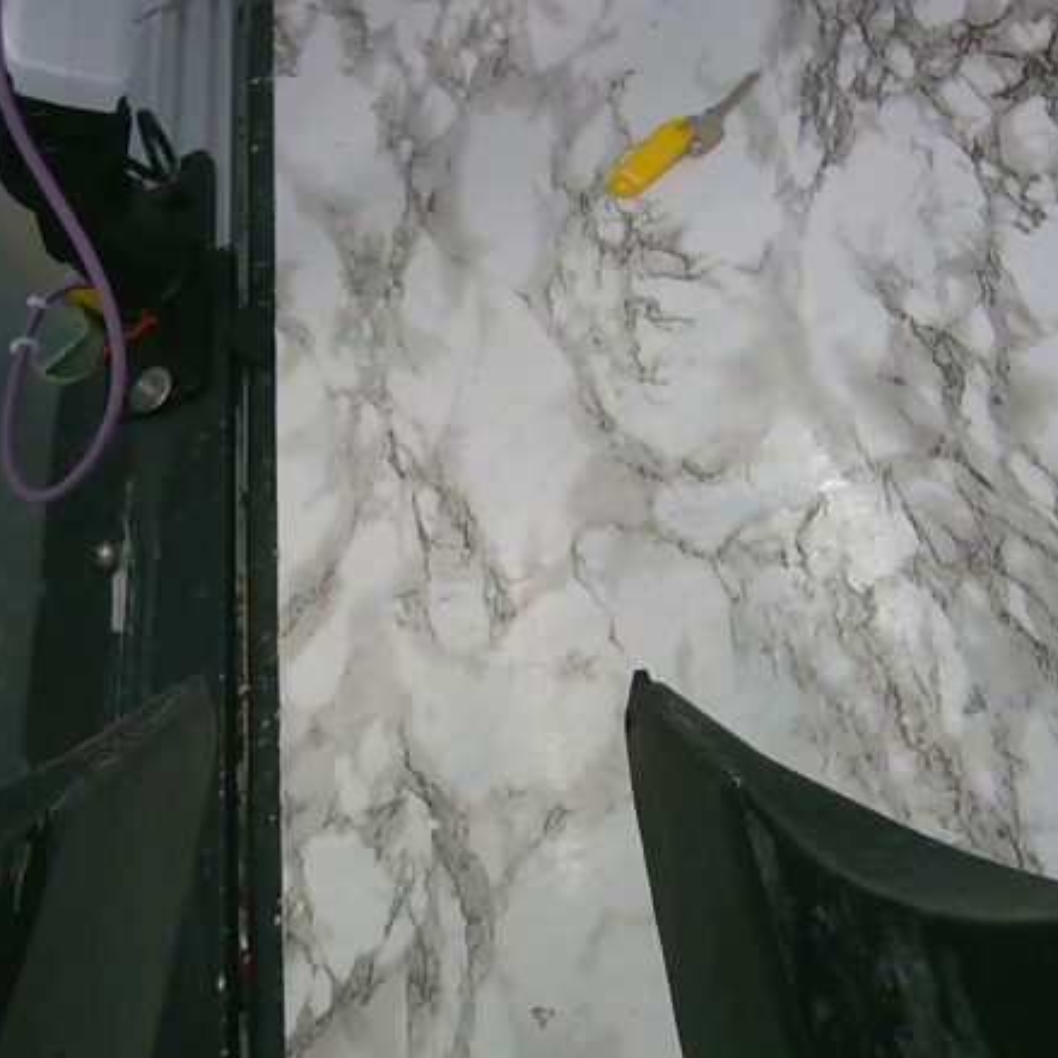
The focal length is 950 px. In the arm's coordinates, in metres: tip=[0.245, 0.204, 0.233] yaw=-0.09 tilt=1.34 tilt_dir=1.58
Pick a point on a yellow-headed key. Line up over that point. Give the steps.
Yellow-headed key: at (673, 138)
Where the gripper would land: (680, 886)
Error right in the image: about 0.038 m
Error up in the image: about 0.346 m
Image right, in the arm's axes = (cos(yaw), sin(yaw)) = (cos(-0.09), sin(-0.09)) = (0.996, -0.090)
Image up, in the arm's axes = (-sin(yaw), cos(yaw)) = (0.090, 0.996)
Move = error right * image right + error up * image up = 0.038 * (0.996, -0.090) + 0.346 * (0.090, 0.996) = (0.069, 0.341) m
New position = tip + move = (0.245, 0.204) + (0.069, 0.341) = (0.314, 0.545) m
Distance to move = sqrt(0.069^2 + 0.341^2) = 0.348 m
Lined up to begin with (within 0.02 m)? 0.348 >= 0.02, so no
